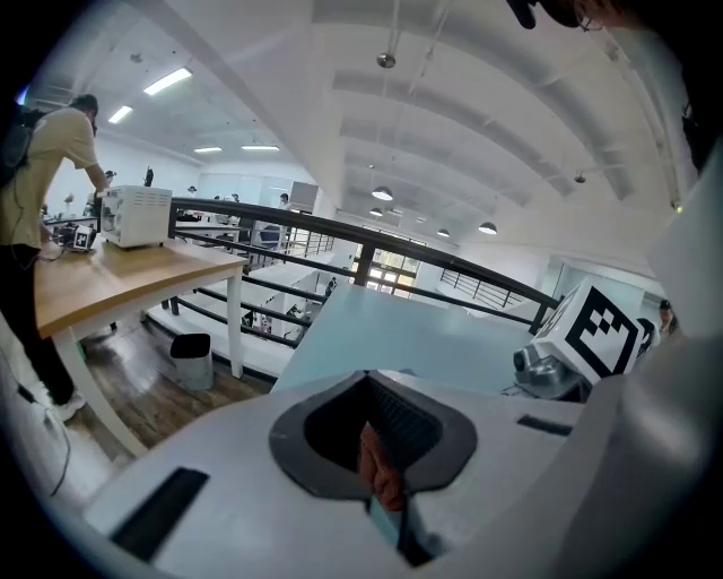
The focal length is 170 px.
(1) how much deeper in the frame is the spot at (451, 150) than the spot at (282, 372)
Report lengths in m.
Solution: 2.91m
(2) Which is nearer to us in this shot, the spot at (329, 147) or the spot at (417, 164)?
Solution: The spot at (329, 147)
(3) What is the direct line distance between the spot at (451, 150) and the spot at (282, 372) (m)?
Solution: 4.93m
(4) What is the depth value of the spot at (430, 340) (m)?
Solution: 0.43m
